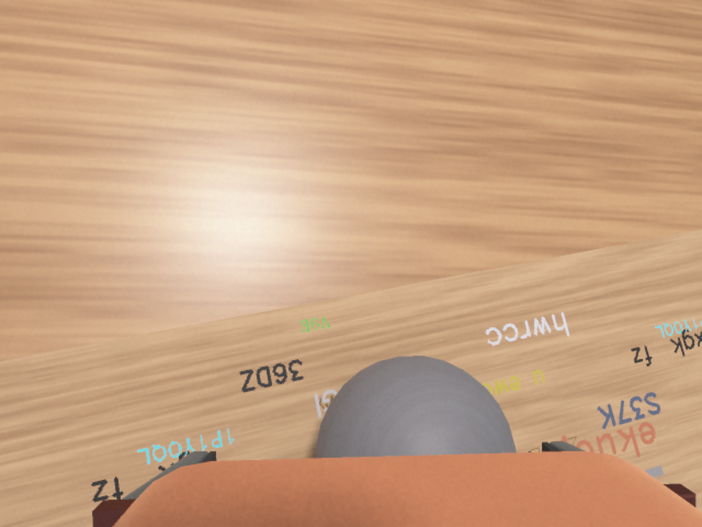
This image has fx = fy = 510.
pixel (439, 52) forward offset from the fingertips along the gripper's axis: 8.7cm.
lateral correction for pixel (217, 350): Left.
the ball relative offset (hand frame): Right 0.9cm, up 1.7cm, back 1.4cm.
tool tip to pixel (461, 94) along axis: 8.5cm.
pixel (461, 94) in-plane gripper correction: Right 4.5cm, up 14.0cm.
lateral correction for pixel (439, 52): Right.
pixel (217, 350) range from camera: 19.9cm.
